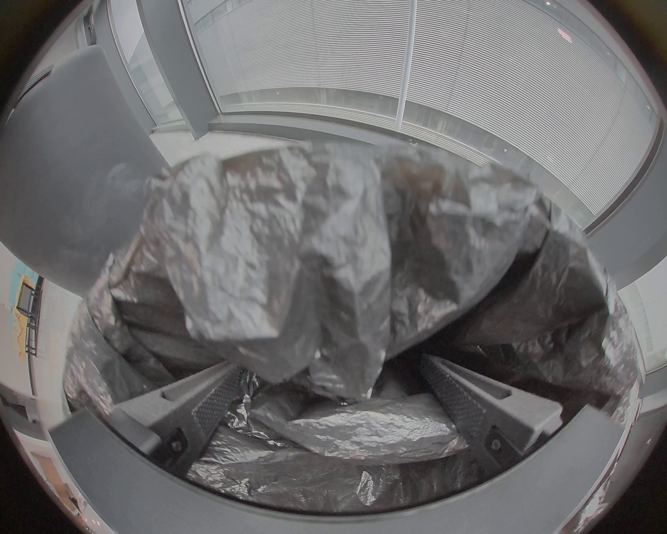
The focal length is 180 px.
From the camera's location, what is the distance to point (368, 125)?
1.302 ft
